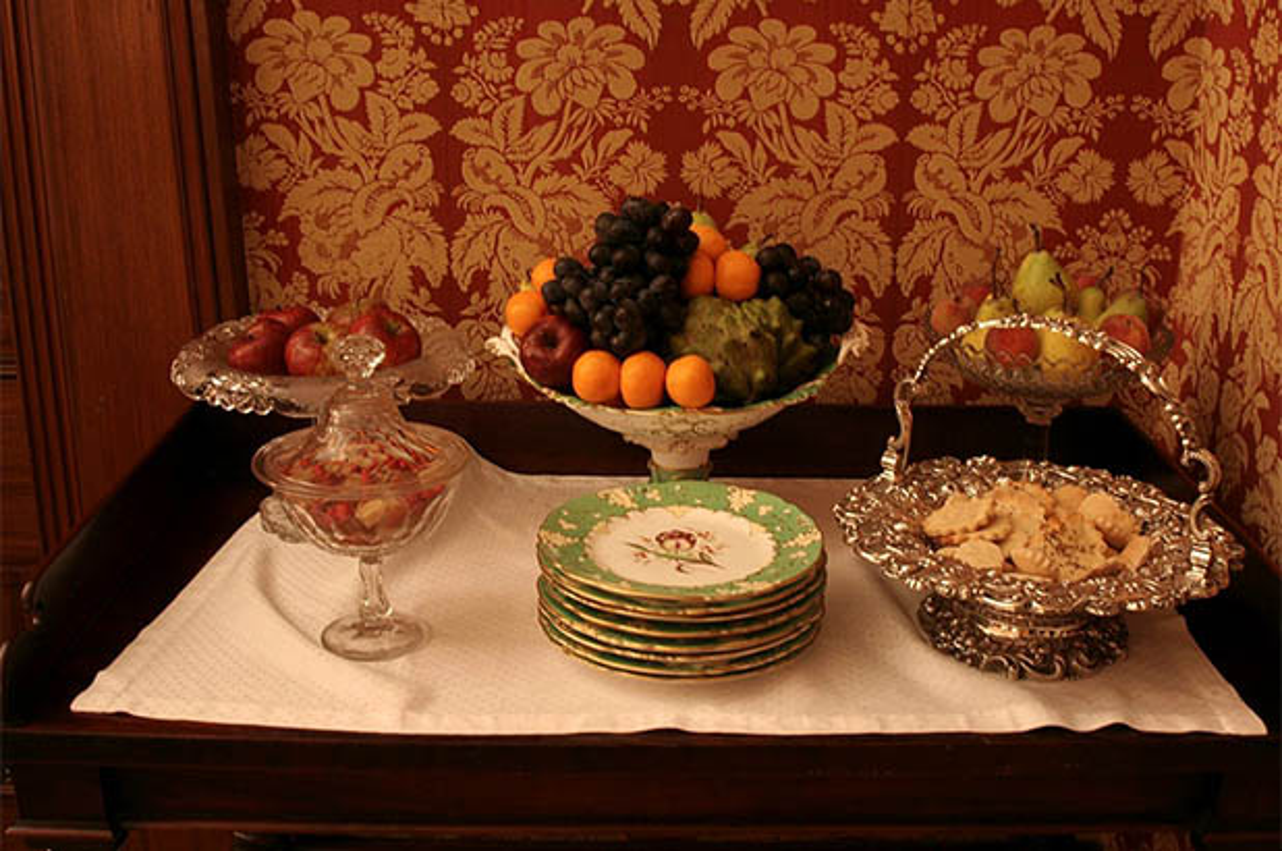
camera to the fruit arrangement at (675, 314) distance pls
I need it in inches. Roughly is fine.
70

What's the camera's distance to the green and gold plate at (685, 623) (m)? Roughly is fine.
1.59

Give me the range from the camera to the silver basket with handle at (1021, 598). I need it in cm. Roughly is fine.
157

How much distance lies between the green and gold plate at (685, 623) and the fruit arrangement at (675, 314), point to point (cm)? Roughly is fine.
33

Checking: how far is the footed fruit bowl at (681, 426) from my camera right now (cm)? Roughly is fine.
177

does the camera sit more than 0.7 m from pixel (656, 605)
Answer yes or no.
Yes

